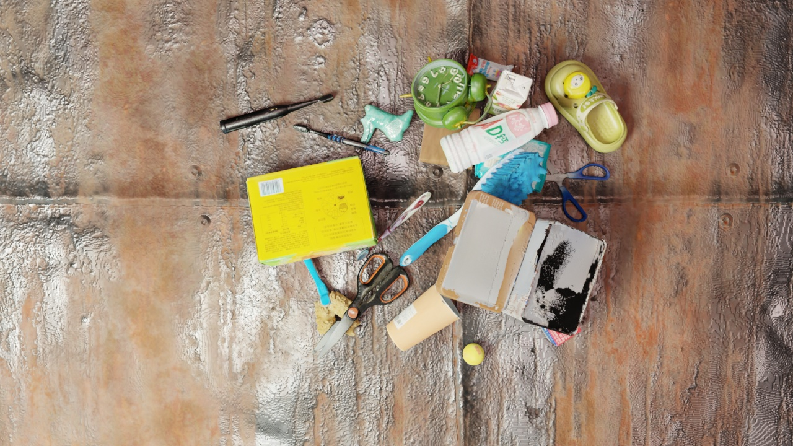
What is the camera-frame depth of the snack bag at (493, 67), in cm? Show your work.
Edge pixels: (468, 58), (512, 70)
Physical span across the line of sight ≈ 8.4 cm
Apparent span = √((512 - 468)² + (70 - 58)²) = 46 px
Focal length ≈ 570 px
Depth = focal length · physical span / apparent span = 570 · 8.4 / 46 = 104.1 cm
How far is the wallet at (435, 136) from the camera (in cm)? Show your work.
Edge pixels: (476, 108), (439, 165)
Physical span across the line of sight ≈ 12.5 cm
Apparent span = √((476 - 439)² + (165 - 108)²) = 68 px
Depth = focal length · physical span / apparent span = 570 · 12.5 / 68 = 104.8 cm
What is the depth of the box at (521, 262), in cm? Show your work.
Edge pixels: (452, 240), (591, 290)
Physical span across the line of sight ≈ 24.2 cm
Apparent span = √((591 - 452)² + (290 - 240)²) = 148 px
Depth = focal length · physical span / apparent span = 570 · 24.2 / 148 = 93.2 cm
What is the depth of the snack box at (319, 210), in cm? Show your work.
Edge pixels: (252, 224), (369, 200)
Physical span across the line of sight ≈ 21.5 cm
Apparent span = √((369 - 252)² + (224 - 200)²) = 119 px
Depth = focal length · physical span / apparent span = 570 · 21.5 / 119 = 103.0 cm
